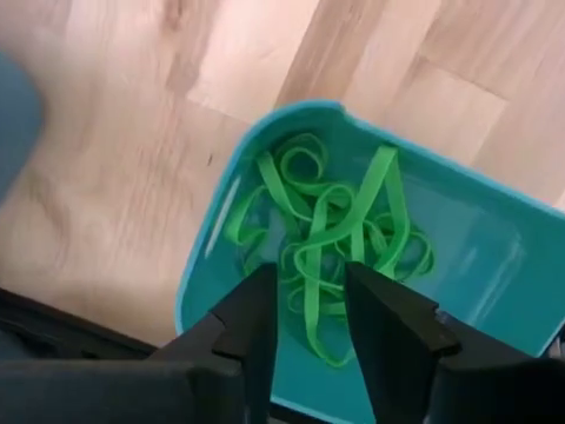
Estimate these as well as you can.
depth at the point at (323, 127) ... 16 centimeters
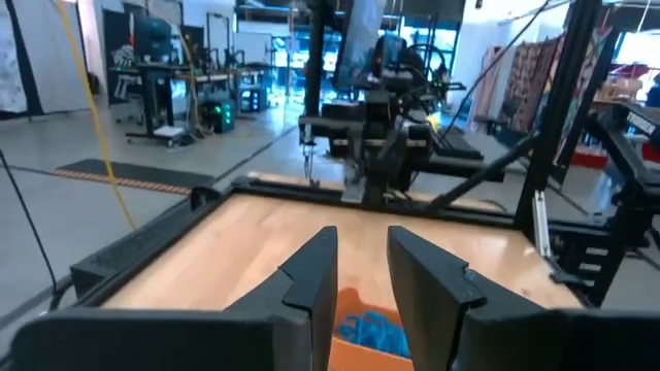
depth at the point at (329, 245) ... 9 centimeters
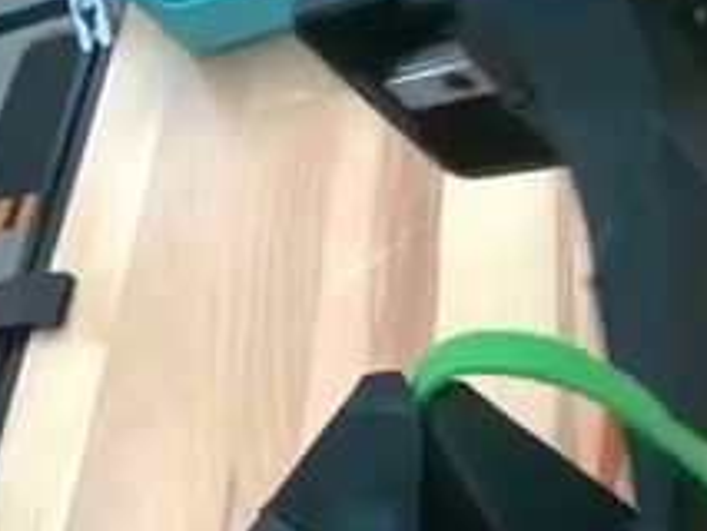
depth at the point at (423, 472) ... 9 centimeters
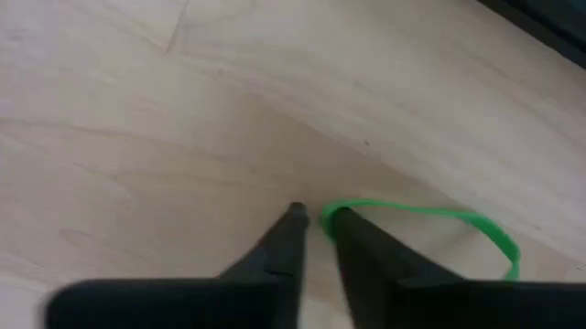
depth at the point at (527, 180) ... 11 centimeters
